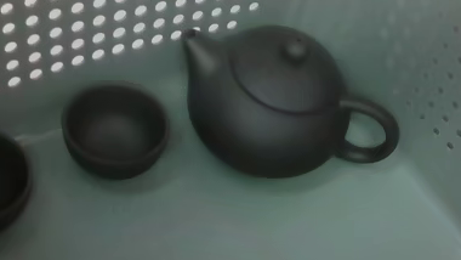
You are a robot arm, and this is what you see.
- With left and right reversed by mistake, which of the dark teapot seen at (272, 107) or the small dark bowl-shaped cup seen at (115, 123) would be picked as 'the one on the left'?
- The dark teapot.
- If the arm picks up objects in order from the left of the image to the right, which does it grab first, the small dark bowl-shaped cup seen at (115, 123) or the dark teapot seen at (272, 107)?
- The small dark bowl-shaped cup.
